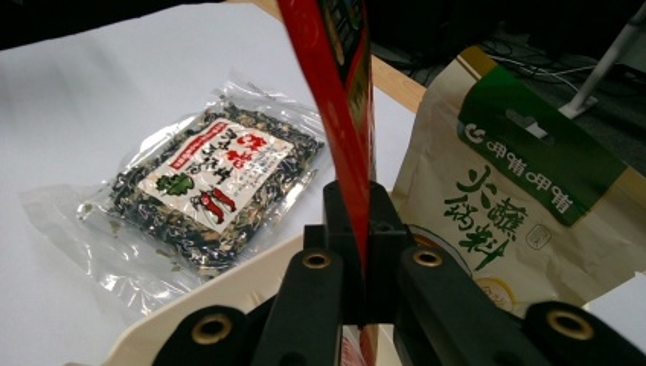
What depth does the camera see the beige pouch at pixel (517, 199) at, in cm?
16.7
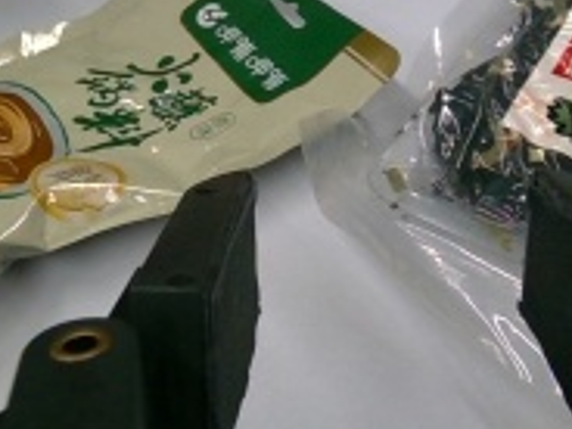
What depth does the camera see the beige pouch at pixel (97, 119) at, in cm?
25.2
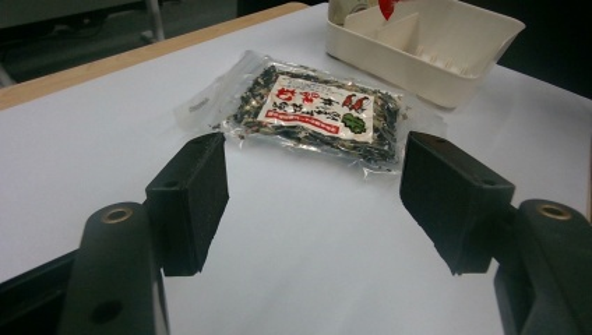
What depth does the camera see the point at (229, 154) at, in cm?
29.1
